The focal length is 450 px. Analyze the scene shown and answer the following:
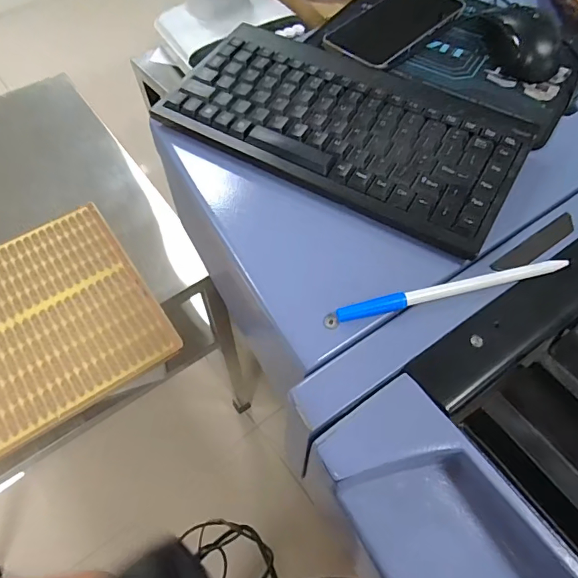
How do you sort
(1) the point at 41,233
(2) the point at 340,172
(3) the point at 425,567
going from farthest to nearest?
(1) the point at 41,233 > (2) the point at 340,172 > (3) the point at 425,567

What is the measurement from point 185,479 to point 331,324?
1.027 meters

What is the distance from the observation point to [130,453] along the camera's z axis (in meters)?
1.153

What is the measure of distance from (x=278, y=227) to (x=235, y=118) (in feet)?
0.345

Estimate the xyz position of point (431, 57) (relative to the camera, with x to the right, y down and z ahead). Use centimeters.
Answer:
(14.5, -23.5, 45.9)

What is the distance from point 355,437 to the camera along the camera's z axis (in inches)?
10.60

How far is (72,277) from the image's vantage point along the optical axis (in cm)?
65.3

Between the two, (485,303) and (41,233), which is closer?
(485,303)

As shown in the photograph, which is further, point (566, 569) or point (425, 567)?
point (425, 567)

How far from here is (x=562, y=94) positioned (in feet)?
1.395

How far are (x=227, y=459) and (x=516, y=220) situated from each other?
3.346ft

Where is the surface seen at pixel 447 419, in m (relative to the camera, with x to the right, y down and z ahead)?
(0.094, 0.078, 0.270)

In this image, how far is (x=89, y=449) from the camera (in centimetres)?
112.0

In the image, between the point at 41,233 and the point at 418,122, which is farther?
the point at 41,233

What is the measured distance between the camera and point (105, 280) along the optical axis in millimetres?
648

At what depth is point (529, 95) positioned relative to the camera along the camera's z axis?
1.398 ft

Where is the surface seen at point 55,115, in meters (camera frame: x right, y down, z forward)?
(-0.446, -0.331, 0.866)

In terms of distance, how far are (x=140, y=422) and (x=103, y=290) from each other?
645mm

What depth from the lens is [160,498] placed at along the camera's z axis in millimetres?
1147

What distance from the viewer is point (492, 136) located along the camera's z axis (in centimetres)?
36.2

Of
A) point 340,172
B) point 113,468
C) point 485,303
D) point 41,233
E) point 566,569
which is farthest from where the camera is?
point 113,468

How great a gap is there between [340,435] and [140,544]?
1.073 m

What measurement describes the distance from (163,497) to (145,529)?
8.0 cm
